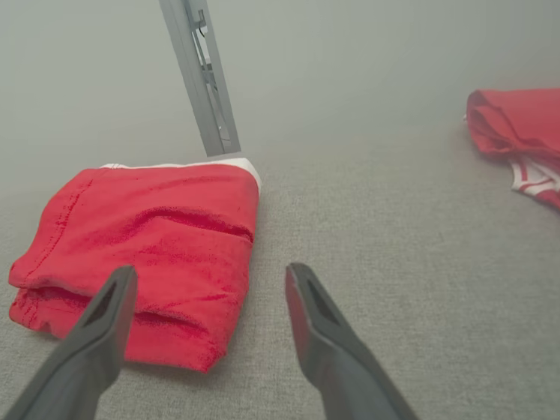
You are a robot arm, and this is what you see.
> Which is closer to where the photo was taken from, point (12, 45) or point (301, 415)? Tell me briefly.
The closer one is point (301, 415).
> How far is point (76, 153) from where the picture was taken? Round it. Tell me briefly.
Somewhere near 75 cm.
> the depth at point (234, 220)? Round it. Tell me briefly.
24 cm, roughly.
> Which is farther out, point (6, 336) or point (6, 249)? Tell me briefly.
Point (6, 249) sits farther back.
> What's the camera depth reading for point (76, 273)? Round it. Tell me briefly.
19 cm from the camera.
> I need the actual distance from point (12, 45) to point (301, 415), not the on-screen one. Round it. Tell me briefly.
Around 80 cm, point to point.
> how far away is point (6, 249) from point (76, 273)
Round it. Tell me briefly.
Roughly 21 cm in a straight line.
